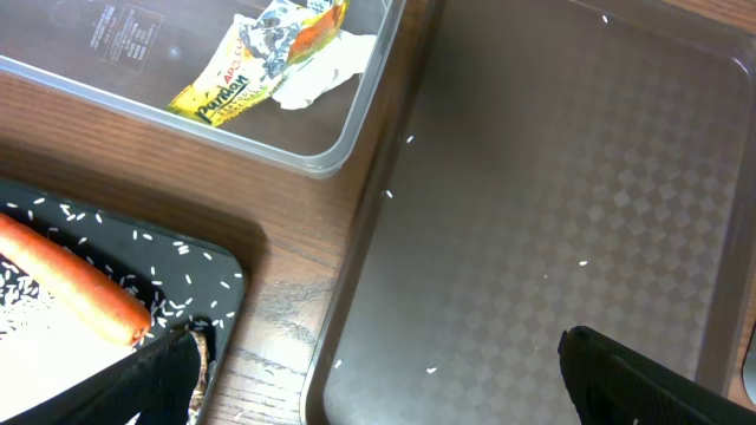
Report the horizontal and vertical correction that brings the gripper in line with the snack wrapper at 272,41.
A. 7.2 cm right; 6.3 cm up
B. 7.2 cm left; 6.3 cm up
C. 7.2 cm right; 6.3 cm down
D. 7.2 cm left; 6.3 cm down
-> B
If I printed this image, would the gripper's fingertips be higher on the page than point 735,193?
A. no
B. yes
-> A
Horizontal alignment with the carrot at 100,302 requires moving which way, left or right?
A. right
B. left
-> B
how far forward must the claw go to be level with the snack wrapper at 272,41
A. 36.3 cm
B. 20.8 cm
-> B
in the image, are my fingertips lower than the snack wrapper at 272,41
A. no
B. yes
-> B
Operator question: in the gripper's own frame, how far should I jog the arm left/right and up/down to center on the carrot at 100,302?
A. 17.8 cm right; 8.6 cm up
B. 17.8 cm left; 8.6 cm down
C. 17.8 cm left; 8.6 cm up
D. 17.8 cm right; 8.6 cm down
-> B
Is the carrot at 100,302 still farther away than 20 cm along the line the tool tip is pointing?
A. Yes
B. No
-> B
